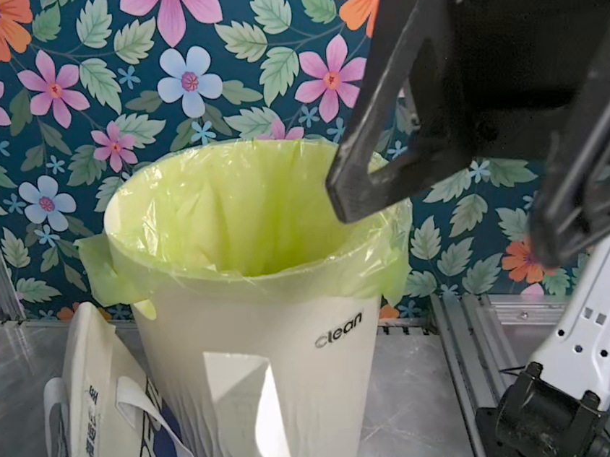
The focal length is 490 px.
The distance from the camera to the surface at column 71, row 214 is 72.8 cm.
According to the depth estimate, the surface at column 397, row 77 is 15.6 cm from the camera.
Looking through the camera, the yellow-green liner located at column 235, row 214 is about 56.3 cm away.
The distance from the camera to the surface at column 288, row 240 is 56.8 cm.
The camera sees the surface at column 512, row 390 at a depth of 46.0 cm.
